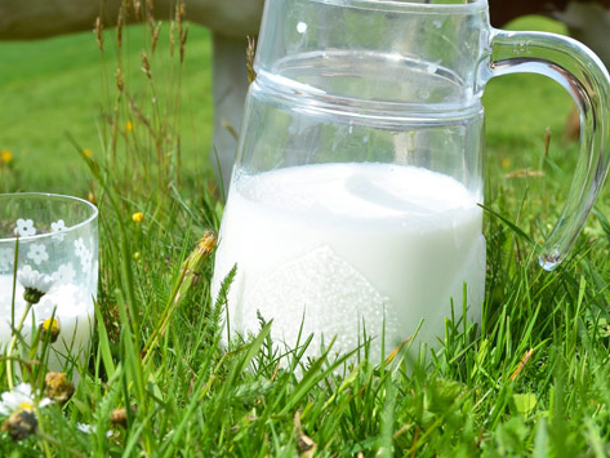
How far from the camera would you say the glass pitcher is? Give it in mm. Answer: 704 millimetres
What is the true 3D distance from the glass pitcher seen at (375,147) to the drinking glass seen at (10,274)? Give it in mm. Answer: 186 millimetres
How far does the glass pitcher handle lie from the point of view of this shot? Give it in mm. Answer: 709 millimetres
How far does the drinking glass lie from the point of view of this shot? Give it in mm. Answer: 706 millimetres
